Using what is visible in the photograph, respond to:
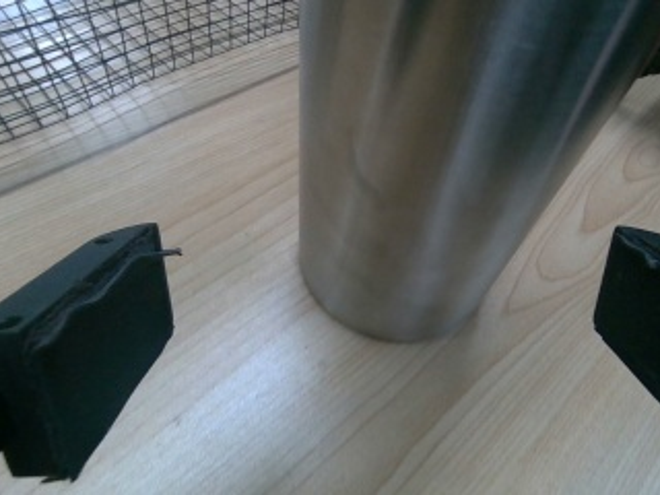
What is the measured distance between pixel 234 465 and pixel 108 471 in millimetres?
41

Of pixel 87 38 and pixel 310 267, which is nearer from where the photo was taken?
pixel 310 267

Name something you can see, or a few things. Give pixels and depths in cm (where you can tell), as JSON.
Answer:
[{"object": "stainless steel tumbler", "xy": [454, 155], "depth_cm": 10.6}, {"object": "wooden table", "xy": [225, 411], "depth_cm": 16.4}, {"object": "wire mesh basket", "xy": [71, 71]}]

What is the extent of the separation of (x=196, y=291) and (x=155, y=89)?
0.469 feet

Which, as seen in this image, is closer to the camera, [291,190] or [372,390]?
[372,390]

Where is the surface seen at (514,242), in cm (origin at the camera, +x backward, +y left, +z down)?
(-14.2, -6.0, -0.2)

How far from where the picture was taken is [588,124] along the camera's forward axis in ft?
0.339

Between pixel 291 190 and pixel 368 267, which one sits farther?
pixel 291 190

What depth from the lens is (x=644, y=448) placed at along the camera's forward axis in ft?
0.530

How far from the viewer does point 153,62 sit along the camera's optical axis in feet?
0.920

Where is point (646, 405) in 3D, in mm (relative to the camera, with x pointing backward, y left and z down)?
(-171, -127, 63)

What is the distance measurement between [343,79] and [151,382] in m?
0.130

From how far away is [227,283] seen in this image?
19.4 centimetres

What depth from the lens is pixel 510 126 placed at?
98mm

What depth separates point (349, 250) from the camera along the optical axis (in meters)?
0.149

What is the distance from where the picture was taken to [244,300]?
0.190 meters

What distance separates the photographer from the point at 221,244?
0.676 feet

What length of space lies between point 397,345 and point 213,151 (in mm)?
140
